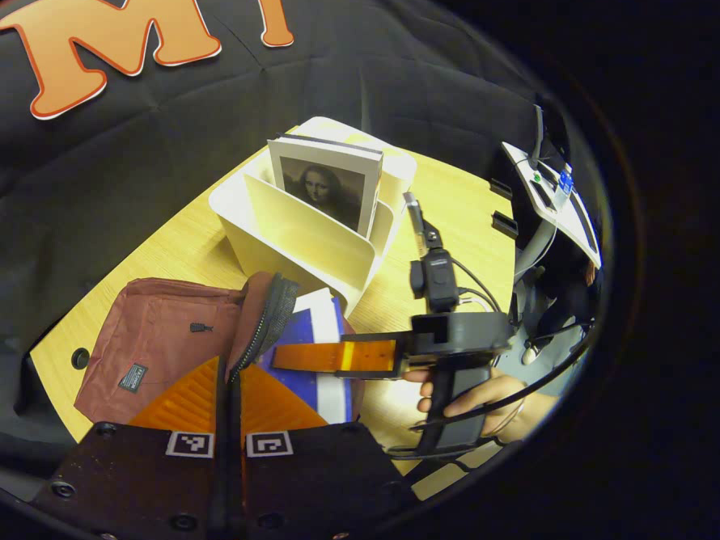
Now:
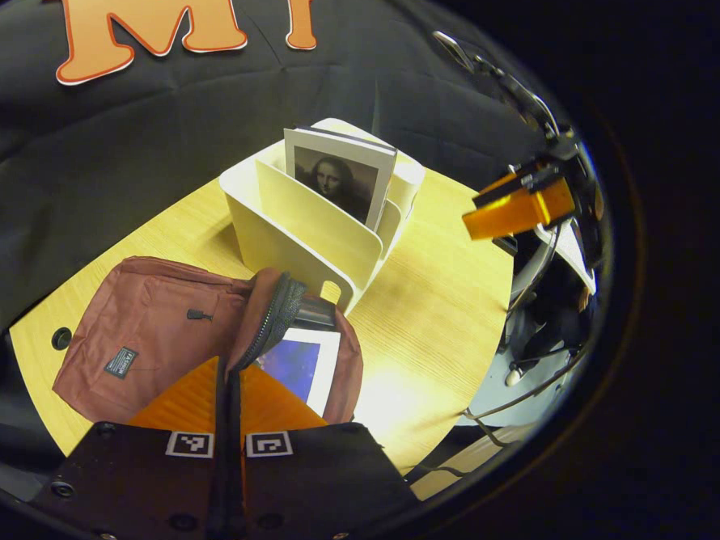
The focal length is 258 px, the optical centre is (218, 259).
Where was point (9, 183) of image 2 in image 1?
[8, 220]
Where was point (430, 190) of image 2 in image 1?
[425, 177]
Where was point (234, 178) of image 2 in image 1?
[223, 197]
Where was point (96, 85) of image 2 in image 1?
[74, 115]
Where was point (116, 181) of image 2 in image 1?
[111, 204]
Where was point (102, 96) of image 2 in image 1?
[82, 125]
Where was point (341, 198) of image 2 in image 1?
[332, 205]
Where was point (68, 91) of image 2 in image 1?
[46, 126]
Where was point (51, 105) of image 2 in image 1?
[32, 142]
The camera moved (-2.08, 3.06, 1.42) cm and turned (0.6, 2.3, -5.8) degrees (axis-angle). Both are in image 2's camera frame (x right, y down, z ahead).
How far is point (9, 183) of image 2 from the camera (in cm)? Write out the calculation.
Same point in image 1: (8, 220)
Lens distortion: too large to triangulate
Depth by eye ~ 29.9 cm
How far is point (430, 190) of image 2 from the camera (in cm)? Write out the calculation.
Same point in image 1: (425, 177)
Lens distortion: too large to triangulate
Depth by eye ~ 51.4 cm
